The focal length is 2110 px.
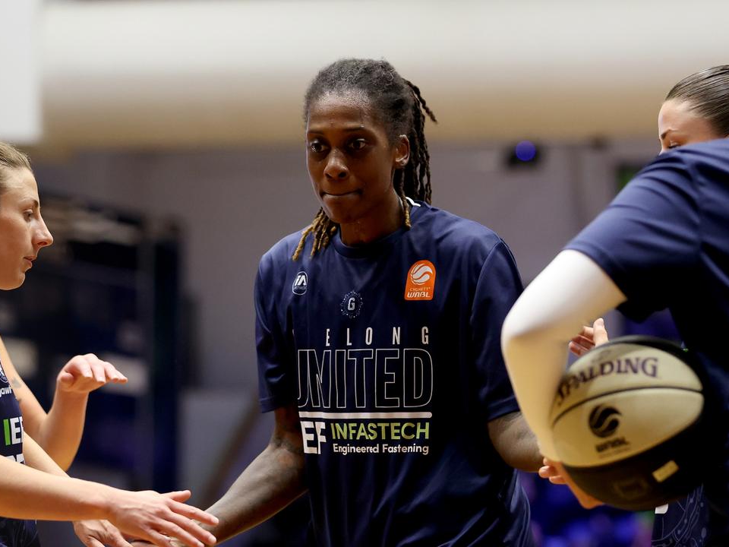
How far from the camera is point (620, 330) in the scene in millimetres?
20615

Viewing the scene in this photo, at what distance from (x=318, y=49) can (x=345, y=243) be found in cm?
694

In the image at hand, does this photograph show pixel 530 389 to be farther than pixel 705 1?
No

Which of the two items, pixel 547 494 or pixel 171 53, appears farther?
pixel 547 494

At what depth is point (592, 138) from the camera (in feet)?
43.0

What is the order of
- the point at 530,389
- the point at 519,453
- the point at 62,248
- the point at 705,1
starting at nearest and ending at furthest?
the point at 530,389, the point at 519,453, the point at 705,1, the point at 62,248

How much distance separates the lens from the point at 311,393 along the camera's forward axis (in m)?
4.94

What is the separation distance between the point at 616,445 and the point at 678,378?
0.15m

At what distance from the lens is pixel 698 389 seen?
3.36 m

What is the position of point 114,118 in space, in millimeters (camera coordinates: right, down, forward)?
(-1482, -920, 12512)

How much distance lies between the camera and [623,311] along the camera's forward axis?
3406mm

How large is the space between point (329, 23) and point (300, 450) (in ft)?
23.1

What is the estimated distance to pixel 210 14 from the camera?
12.0m

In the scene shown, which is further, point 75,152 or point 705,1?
point 75,152

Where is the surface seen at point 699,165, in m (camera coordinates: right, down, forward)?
(0.52, -0.17, 3.31)

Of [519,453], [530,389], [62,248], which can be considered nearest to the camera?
[530,389]

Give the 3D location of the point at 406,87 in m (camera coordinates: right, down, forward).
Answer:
(0.10, -0.45, 5.16)

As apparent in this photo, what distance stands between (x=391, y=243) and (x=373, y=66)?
0.43 m

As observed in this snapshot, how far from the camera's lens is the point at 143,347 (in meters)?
18.2

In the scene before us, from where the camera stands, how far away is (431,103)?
1223 centimetres

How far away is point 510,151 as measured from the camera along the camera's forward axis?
20.8 meters

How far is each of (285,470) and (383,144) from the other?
842 mm

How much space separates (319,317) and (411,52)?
22.6 ft
